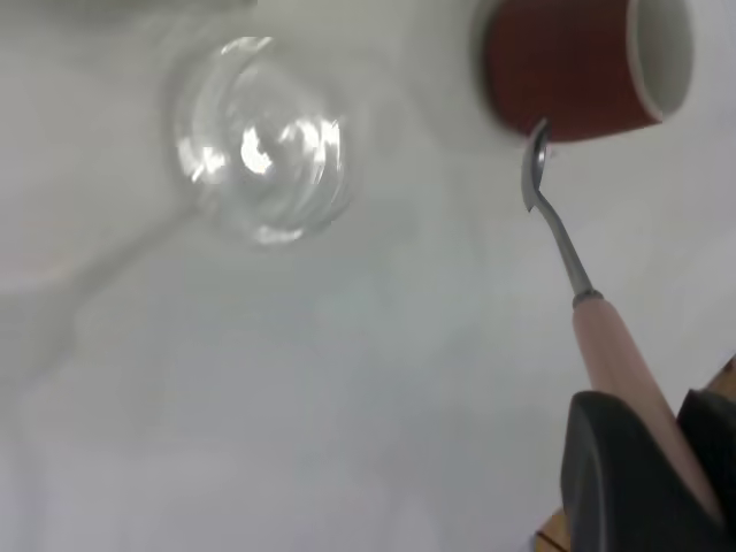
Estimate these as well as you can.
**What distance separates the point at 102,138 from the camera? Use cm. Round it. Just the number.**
26

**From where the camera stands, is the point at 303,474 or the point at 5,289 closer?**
point at 5,289

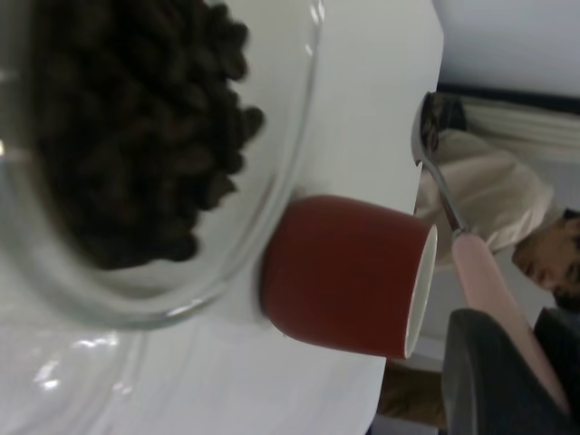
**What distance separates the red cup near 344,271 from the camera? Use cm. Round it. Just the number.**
31

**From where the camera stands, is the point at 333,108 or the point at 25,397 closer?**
point at 25,397

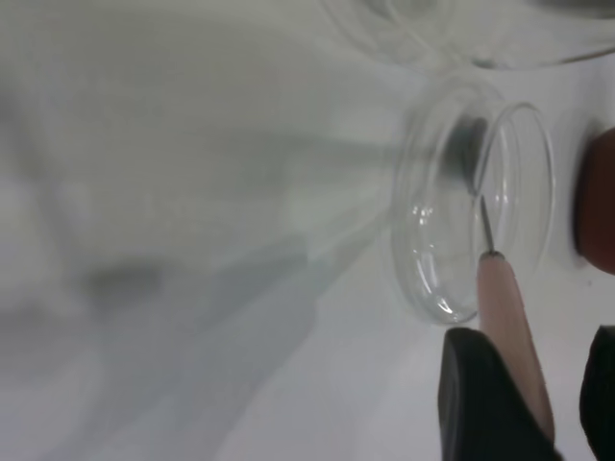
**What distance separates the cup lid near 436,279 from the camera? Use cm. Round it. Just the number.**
23

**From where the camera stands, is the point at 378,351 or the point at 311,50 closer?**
point at 311,50

